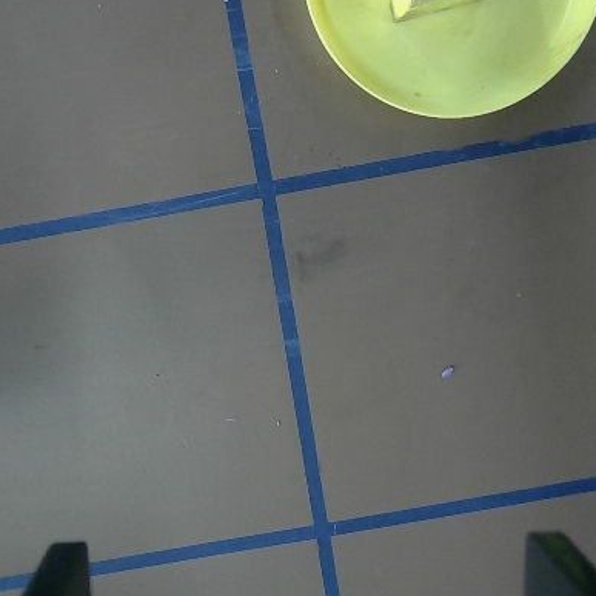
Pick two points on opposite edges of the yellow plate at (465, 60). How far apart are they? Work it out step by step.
Real span ≈ 17.3 cm
Edge pixels: (311, 18), (593, 18)
Span in pixels = 593 − 311 = 282 px
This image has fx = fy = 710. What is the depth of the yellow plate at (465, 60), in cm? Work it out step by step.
Depth = focal length × real span ÷ span in pixels = 710 × 17.3 ÷ 282 = 43.6 cm
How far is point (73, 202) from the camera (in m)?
0.465
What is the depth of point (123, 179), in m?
0.463
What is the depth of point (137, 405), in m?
0.485
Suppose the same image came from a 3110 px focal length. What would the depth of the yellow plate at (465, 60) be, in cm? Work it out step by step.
Depth = focal length × real span ÷ span in pixels = 3110 × 17.3 ÷ 282 = 190.8 cm
